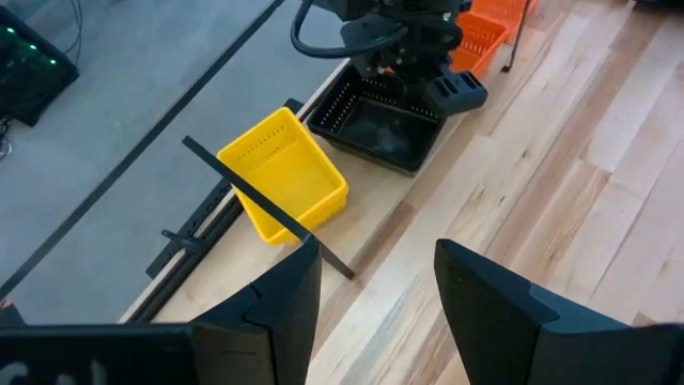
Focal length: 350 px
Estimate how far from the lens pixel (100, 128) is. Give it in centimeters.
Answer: 198.6 centimeters
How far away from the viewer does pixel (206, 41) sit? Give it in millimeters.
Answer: 2083 millimeters
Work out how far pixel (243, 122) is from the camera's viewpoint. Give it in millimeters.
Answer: 1758 millimeters
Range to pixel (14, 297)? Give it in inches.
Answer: 64.9 inches
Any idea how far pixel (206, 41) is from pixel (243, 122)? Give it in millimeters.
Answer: 726 millimeters
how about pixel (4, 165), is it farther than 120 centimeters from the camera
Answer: yep
